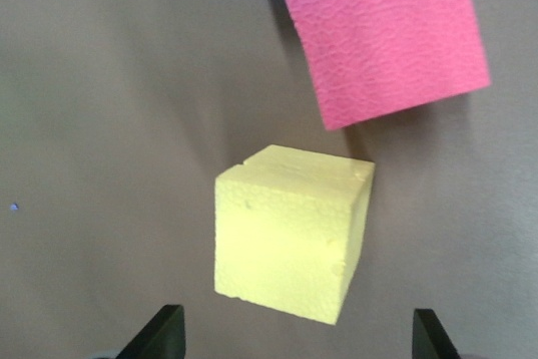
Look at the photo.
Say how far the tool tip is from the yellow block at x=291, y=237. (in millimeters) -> Approx. 39 mm
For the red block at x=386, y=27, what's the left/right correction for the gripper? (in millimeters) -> Right 31 mm
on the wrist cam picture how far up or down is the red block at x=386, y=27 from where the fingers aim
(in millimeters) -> Up 116 mm
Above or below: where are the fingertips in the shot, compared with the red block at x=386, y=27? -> Below
